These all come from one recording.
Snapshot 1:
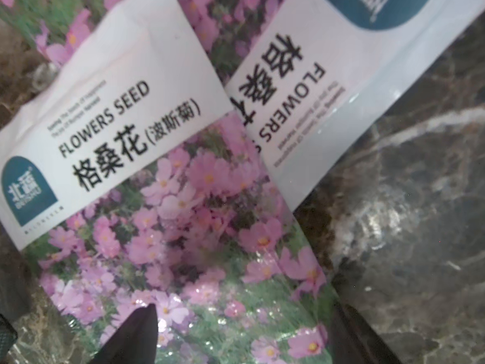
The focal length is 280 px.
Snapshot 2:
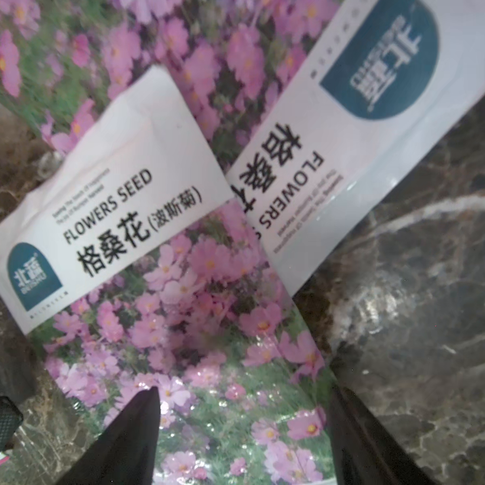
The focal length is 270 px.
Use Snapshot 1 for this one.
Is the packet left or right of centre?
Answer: left
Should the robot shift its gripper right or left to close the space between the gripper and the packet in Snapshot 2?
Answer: left
